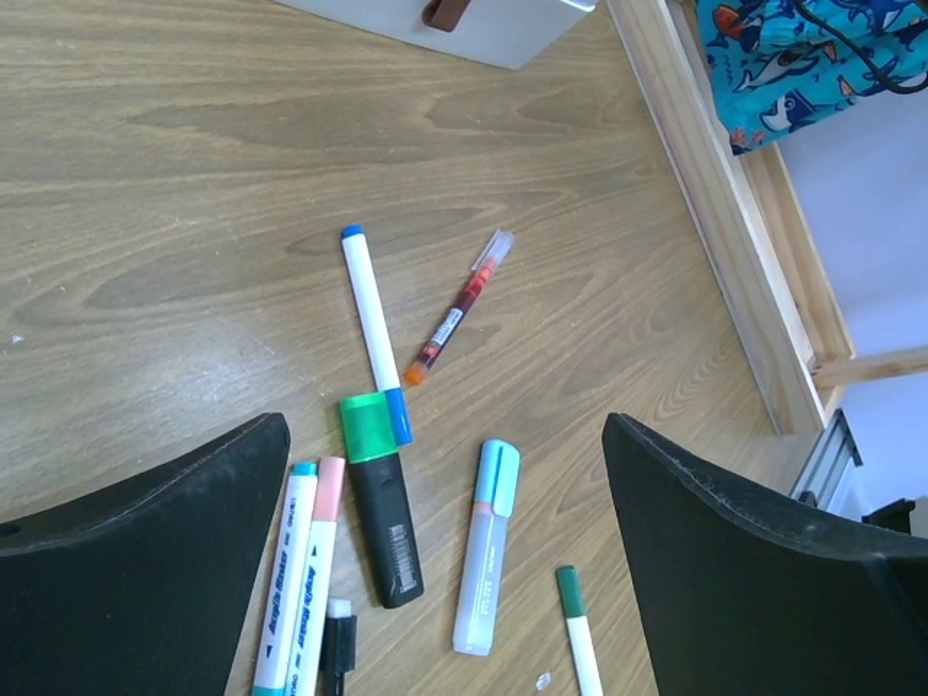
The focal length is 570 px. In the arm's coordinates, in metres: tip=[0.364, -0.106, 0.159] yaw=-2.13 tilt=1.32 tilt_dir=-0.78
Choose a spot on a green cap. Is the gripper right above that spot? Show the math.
Green cap: at (366, 421)
Spot straight below the gripper: (244, 484)
Gap right in the image ≈ 0.051 m
Gap up in the image ≈ 0.034 m
Image right, in the arm's axes = (cos(yaw), sin(yaw)) = (cos(-2.13), sin(-2.13)) = (-0.531, -0.848)
Image up, in the arm's axes = (-sin(yaw), cos(yaw)) = (0.848, -0.531)
Move = gap right · image right + gap up · image up = 0.051 · (-0.531, -0.848) + 0.034 · (0.848, -0.531) = (0.002, -0.061) m
New position = tip + move = (0.364, -0.106) + (0.002, -0.061) = (0.366, -0.167) m
Distance to move = √(0.002² + (-0.061)²) = 0.061 m
Lined up (within 0.02 m)? 0.061 ≥ 0.02, so no
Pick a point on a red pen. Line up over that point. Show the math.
Red pen: at (498, 247)
Spot straight below the gripper: (244, 484)
Gap right in the image ≈ 0.148 m
Gap up in the image ≈ 0.174 m
Image right, in the arm's axes = (cos(yaw), sin(yaw)) = (cos(-2.13), sin(-2.13)) = (-0.531, -0.848)
Image up, in the arm's axes = (-sin(yaw), cos(yaw)) = (0.848, -0.531)
Move = gap right · image right + gap up · image up = 0.148 · (-0.531, -0.848) + 0.174 · (0.848, -0.531) = (0.069, -0.218) m
New position = tip + move = (0.364, -0.106) + (0.069, -0.218) = (0.433, -0.324) m
Distance to move = √(0.069² + (-0.218)²) = 0.229 m
Lined up before the move (within 0.02 m)? 0.229 ≥ 0.02, so no
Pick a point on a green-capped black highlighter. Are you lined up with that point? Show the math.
Green-capped black highlighter: at (374, 467)
Spot straight below the gripper: (244, 484)
Gap right in the image ≈ 0.059 m
Gap up in the image ≈ 0.012 m
Image right, in the arm's axes = (cos(yaw), sin(yaw)) = (cos(-2.13), sin(-2.13)) = (-0.531, -0.848)
Image up, in the arm's axes = (-sin(yaw), cos(yaw)) = (0.848, -0.531)
Move = gap right · image right + gap up · image up = 0.059 · (-0.531, -0.848) + 0.012 · (0.848, -0.531) = (-0.021, -0.056) m
New position = tip + move = (0.364, -0.106) + (-0.021, -0.056) = (0.343, -0.162) m
Distance to move = √((-0.021)² + (-0.056)²) = 0.060 m
Lined up (within 0.02 m)? 0.060 ≥ 0.02, so no
